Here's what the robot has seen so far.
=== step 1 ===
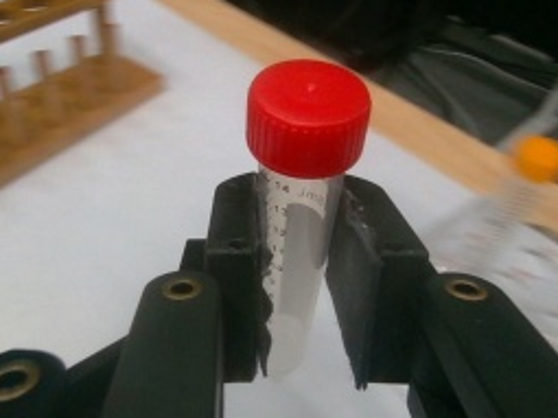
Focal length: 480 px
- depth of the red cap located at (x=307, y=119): 6 centimetres
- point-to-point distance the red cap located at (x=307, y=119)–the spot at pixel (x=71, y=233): 26 centimetres
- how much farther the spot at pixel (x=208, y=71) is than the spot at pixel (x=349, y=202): 35 centimetres
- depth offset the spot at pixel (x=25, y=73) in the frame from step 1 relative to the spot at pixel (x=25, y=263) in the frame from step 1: 13 centimetres
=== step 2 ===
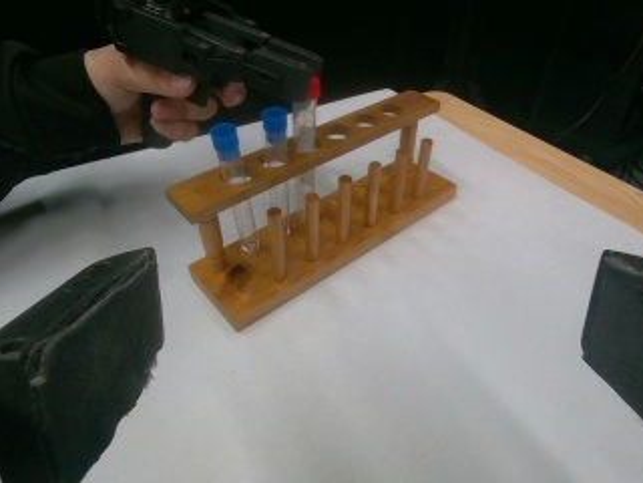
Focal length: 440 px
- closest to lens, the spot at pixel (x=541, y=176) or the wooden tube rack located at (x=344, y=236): the wooden tube rack located at (x=344, y=236)
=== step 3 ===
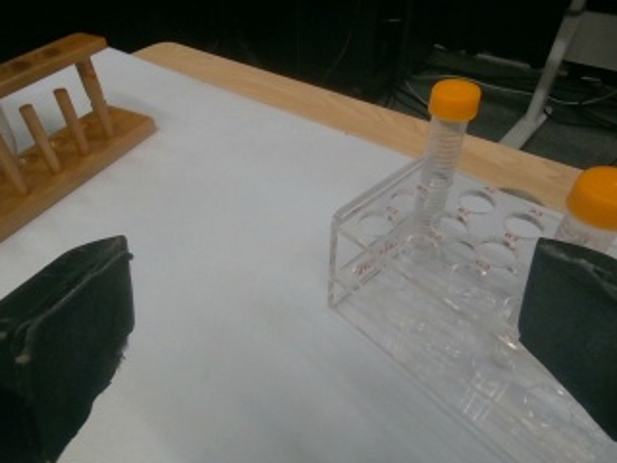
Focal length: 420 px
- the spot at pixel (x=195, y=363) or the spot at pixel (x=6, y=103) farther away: the spot at pixel (x=6, y=103)
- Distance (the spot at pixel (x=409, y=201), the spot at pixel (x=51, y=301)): 19 centimetres
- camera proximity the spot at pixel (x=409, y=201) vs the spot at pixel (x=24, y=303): the spot at pixel (x=24, y=303)
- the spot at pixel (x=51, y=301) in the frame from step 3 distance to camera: 6 centimetres
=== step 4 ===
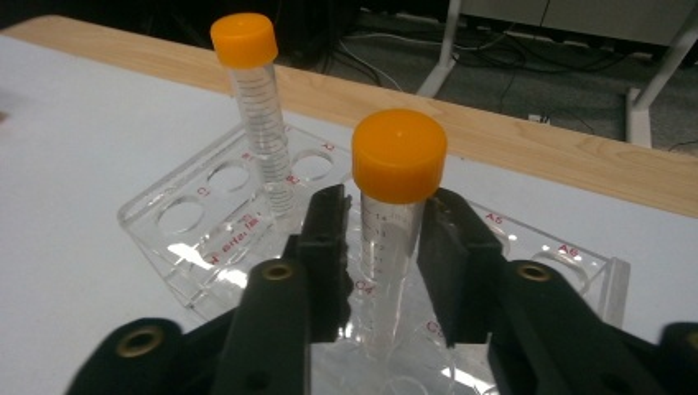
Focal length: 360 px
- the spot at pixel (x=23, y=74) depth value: 34 centimetres
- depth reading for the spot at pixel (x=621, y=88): 148 centimetres
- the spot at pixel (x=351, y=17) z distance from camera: 179 centimetres
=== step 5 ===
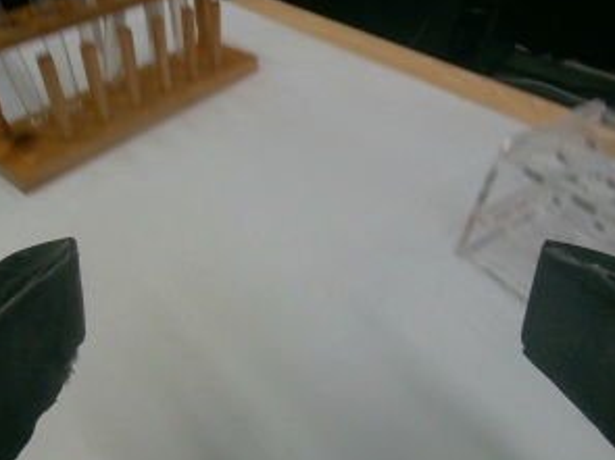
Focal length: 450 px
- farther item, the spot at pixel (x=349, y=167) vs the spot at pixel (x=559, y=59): the spot at pixel (x=559, y=59)
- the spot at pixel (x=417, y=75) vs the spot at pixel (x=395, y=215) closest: the spot at pixel (x=395, y=215)
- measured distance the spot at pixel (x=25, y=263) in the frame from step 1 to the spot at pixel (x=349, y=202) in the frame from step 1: 25 centimetres
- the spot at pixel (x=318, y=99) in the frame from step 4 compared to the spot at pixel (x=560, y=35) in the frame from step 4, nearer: the spot at pixel (x=318, y=99) in the frame from step 4
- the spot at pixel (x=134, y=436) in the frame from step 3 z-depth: 20 centimetres
